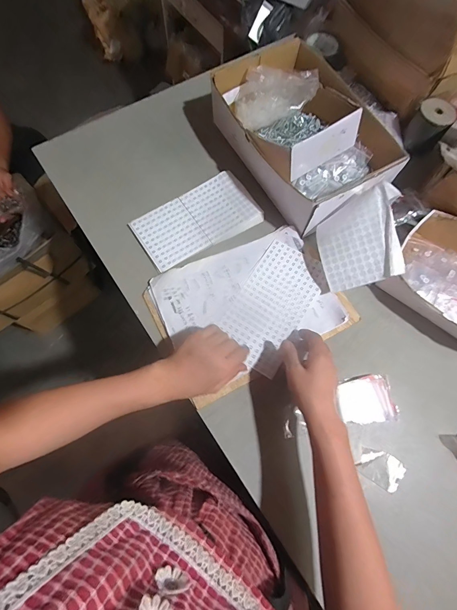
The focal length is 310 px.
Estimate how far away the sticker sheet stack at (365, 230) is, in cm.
52.3
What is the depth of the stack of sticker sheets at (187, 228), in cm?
60.1
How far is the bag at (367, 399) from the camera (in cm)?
50.6
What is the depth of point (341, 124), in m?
0.542
